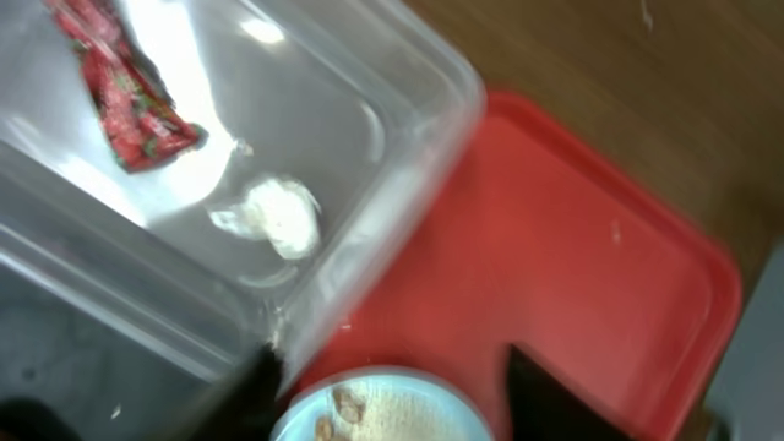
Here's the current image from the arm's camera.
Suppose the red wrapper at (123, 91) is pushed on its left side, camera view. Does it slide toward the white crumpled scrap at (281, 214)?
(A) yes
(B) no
A
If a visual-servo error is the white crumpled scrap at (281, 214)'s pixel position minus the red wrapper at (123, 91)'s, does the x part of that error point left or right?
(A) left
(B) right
B
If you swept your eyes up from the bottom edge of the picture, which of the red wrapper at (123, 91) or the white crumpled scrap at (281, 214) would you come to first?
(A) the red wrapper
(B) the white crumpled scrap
B
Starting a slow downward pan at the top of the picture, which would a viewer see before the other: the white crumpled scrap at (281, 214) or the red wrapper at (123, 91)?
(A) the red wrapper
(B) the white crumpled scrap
A
